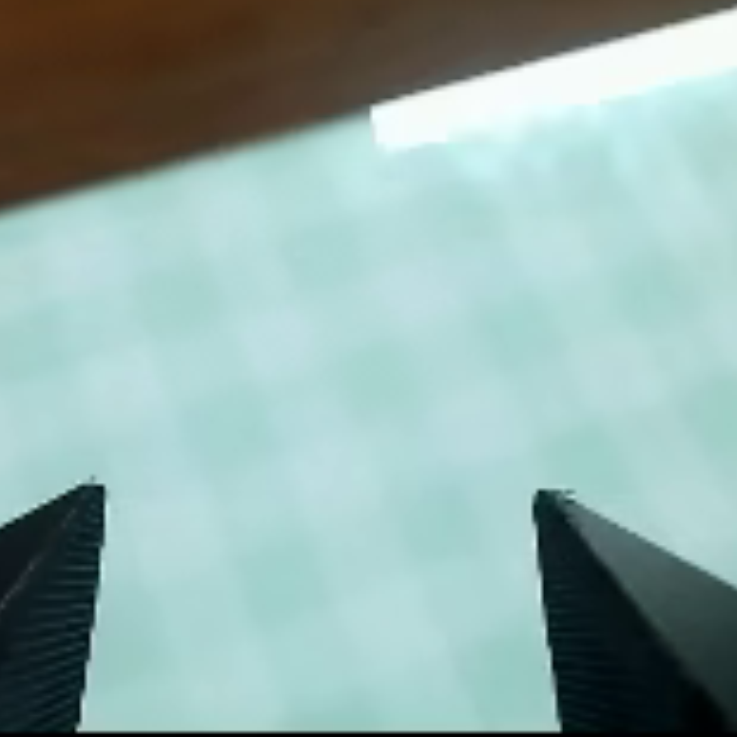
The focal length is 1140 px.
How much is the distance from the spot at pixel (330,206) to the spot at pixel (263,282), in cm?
Somewhere around 5.9 cm.
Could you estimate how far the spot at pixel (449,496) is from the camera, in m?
It's 0.543 m away.
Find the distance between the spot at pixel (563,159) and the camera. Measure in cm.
Looks like 63.4 cm.
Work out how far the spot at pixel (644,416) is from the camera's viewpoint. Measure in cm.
It's roughly 57.1 cm from the lens.
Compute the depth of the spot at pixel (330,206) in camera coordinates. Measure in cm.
Somewhere near 60.6 cm.
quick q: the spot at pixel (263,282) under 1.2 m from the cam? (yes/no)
yes
